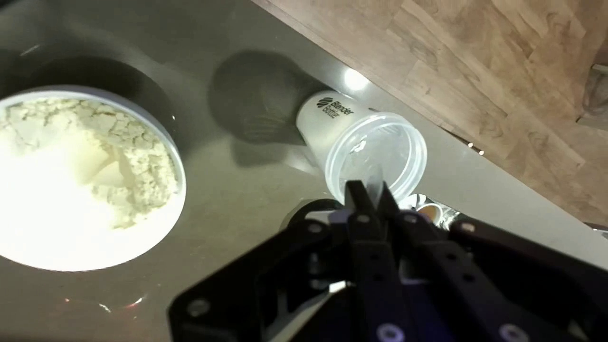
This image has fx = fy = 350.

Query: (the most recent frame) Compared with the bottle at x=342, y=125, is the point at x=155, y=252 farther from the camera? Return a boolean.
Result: true
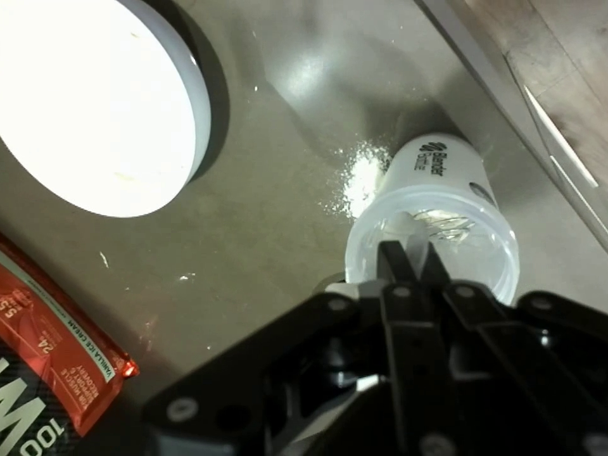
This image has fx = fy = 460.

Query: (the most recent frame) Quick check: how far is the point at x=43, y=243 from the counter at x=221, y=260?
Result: They're about 200 mm apart.
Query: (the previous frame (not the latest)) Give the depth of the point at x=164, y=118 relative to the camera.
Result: About 345 mm.
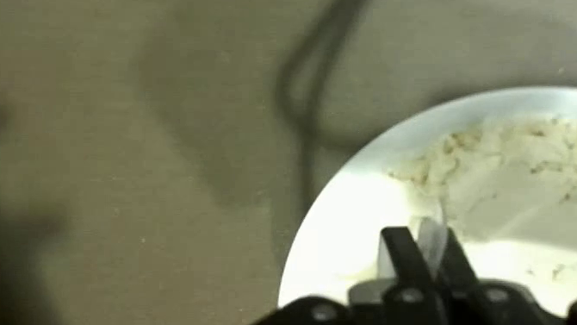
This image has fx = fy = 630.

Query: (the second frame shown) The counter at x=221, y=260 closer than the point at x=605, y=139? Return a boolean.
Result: true
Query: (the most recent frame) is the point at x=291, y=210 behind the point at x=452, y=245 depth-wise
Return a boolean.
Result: true
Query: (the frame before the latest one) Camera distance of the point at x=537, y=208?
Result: 335 mm, roughly.
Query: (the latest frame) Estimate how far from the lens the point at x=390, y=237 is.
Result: The depth is 160 mm.
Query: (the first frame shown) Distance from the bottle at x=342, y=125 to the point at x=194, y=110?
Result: They're about 154 mm apart.
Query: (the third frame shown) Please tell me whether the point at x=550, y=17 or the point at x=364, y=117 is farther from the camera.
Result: The point at x=364, y=117 is further.
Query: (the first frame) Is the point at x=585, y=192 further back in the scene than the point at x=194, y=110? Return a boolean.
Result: true
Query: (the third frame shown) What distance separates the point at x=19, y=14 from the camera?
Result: 392 mm, roughly.
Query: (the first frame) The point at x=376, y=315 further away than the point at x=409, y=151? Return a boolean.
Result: false
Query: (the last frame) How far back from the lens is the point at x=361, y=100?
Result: Estimated at 275 mm.
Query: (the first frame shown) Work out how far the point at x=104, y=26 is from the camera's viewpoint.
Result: 297 mm.
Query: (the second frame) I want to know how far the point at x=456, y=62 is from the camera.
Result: Roughly 307 mm from the viewpoint.
